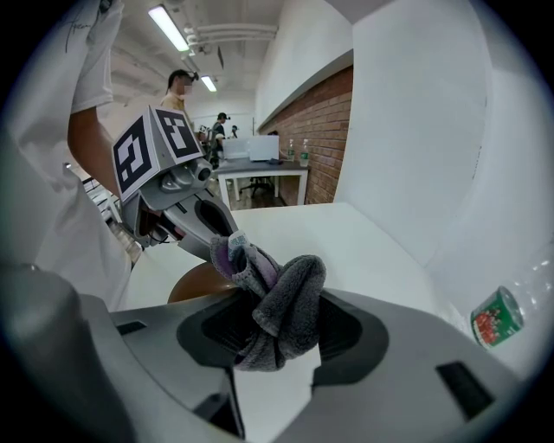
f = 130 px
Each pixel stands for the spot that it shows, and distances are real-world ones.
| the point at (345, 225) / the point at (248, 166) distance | 96.9cm. |
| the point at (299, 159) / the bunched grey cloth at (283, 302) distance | 135.4cm. |
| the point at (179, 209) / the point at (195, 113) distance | 534.4cm. |
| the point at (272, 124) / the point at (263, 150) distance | 154.1cm. |
